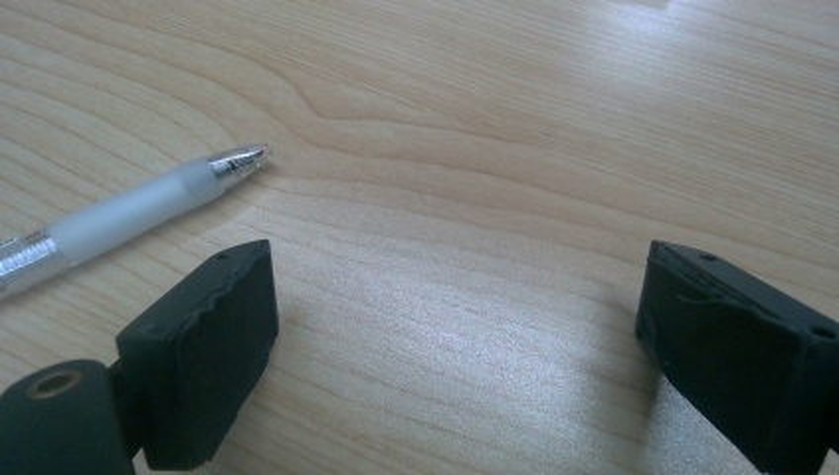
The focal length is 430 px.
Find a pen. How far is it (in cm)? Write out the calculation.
Position in the image: (129, 212)
Edges: (121, 195), (139, 235)
Apparent span = √((139 − 121)² + (235 − 195)²) = 44 px
True span ≈ 1.1 cm
Depth = focal length × true span / apparent span = 430 × 1.1 / 44 = 10.8 cm
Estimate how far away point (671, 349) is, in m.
0.078
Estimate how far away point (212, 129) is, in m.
0.130
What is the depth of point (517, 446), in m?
0.090
